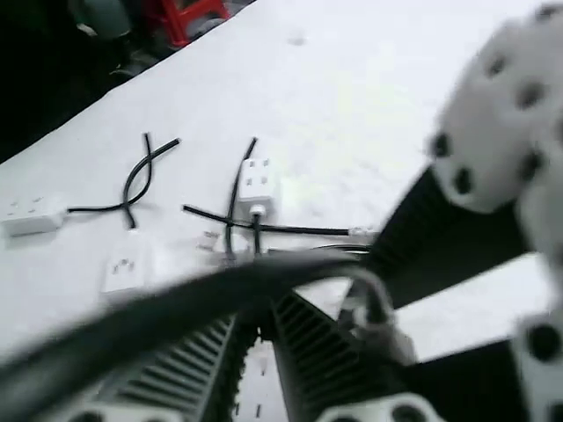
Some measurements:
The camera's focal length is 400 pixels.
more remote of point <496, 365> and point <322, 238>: point <322, 238>
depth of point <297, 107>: 13.2 inches
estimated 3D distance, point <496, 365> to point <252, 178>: 9.4 inches
